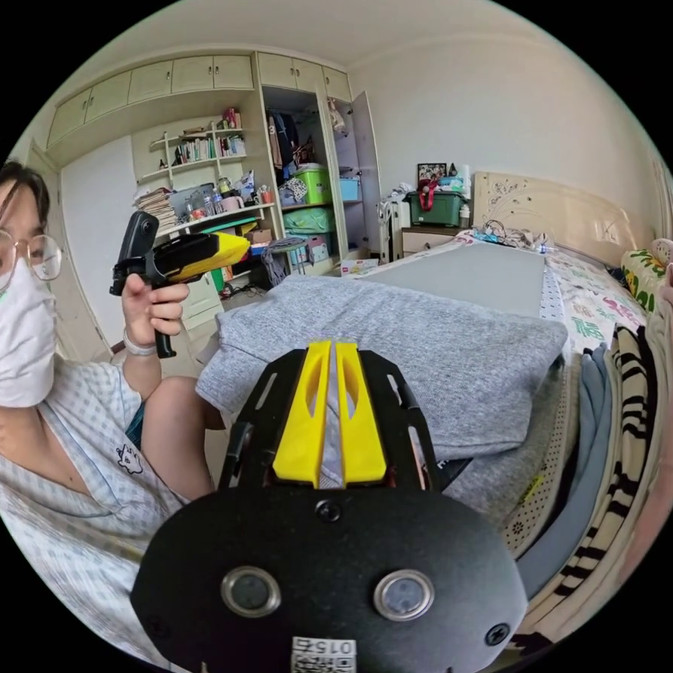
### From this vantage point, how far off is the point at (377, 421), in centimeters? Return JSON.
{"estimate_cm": 7.3}

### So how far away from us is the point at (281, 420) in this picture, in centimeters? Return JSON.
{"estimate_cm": 7.2}

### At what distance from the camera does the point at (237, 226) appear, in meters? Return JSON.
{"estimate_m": 1.942}

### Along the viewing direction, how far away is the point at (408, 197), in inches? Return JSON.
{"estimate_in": 72.0}

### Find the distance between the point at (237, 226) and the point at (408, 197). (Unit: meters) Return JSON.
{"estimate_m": 1.763}

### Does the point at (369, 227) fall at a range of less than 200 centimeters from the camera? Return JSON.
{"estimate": false}

